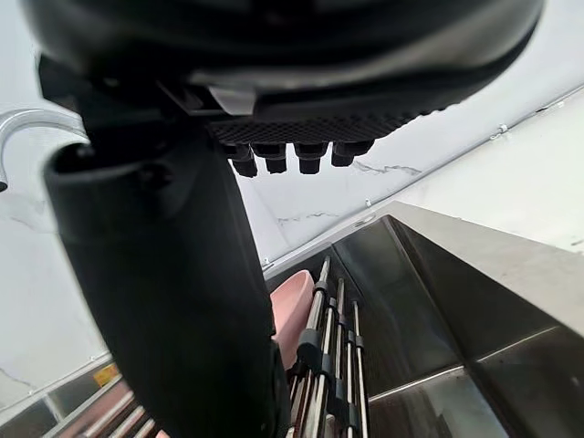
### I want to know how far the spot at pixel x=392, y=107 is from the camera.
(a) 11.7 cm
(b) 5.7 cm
b

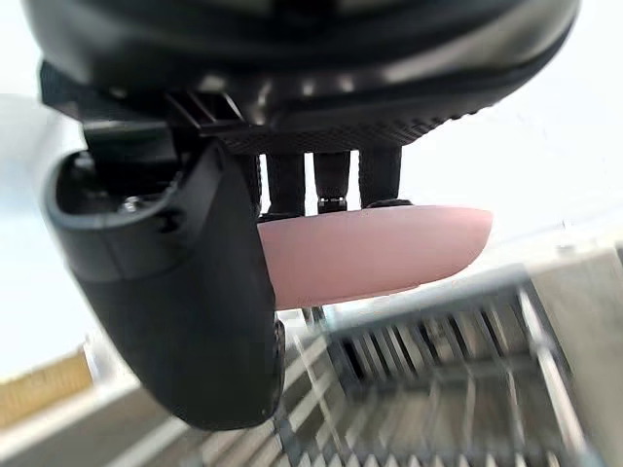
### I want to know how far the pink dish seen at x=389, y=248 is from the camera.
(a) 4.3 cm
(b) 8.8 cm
b

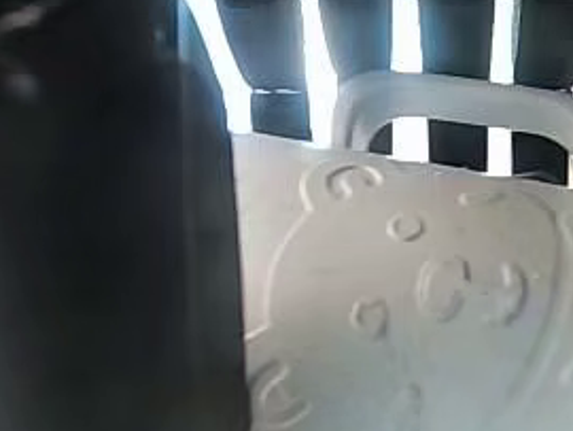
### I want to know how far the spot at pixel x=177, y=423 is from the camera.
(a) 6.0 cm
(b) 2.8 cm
a

